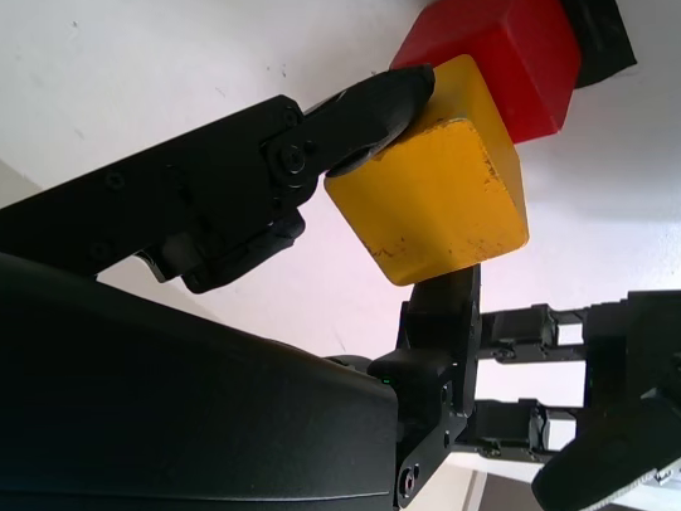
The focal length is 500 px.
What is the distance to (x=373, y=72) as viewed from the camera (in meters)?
0.25

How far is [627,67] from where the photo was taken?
0.18 meters

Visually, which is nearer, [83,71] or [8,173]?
[83,71]

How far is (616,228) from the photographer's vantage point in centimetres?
24.6

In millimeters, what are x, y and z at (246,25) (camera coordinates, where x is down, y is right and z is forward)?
(-119, -49, 258)

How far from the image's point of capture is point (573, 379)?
383 mm

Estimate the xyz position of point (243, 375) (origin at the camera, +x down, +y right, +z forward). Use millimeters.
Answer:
(16, -13, 68)

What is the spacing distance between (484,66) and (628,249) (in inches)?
6.13

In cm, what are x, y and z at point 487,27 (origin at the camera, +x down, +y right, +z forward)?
(-6.9, 4.4, 14.7)

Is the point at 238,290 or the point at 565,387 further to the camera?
the point at 238,290

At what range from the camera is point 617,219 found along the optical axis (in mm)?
241

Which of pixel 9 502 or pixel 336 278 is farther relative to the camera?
pixel 336 278

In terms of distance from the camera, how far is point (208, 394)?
0.06m

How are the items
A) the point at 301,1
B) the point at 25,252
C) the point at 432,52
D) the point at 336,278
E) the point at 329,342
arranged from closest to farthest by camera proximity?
1. the point at 25,252
2. the point at 432,52
3. the point at 301,1
4. the point at 336,278
5. the point at 329,342

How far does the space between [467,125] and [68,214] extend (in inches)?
3.29

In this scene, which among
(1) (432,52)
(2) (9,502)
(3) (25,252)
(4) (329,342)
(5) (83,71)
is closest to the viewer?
(2) (9,502)

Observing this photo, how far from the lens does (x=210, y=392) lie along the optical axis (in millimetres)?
64

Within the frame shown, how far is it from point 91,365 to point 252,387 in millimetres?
22

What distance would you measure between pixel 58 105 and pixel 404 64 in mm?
337

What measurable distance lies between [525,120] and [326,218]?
0.705 ft

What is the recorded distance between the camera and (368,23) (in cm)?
22.7

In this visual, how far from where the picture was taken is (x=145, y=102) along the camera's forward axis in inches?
13.54
